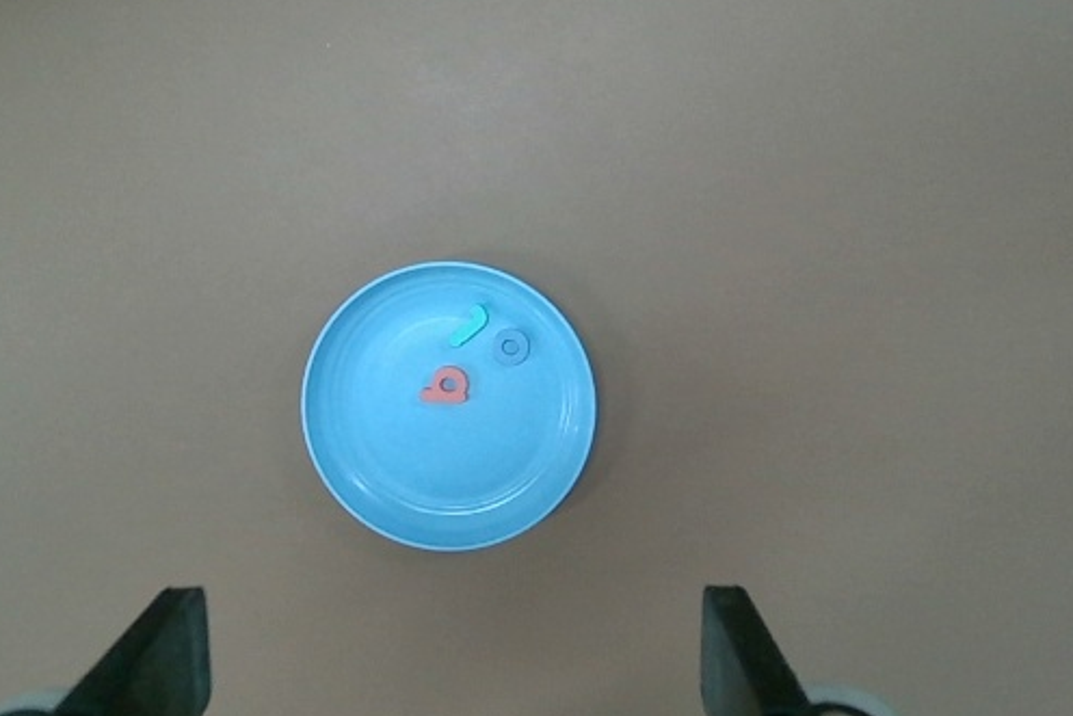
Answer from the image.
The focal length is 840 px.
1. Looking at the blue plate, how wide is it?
19.6 cm
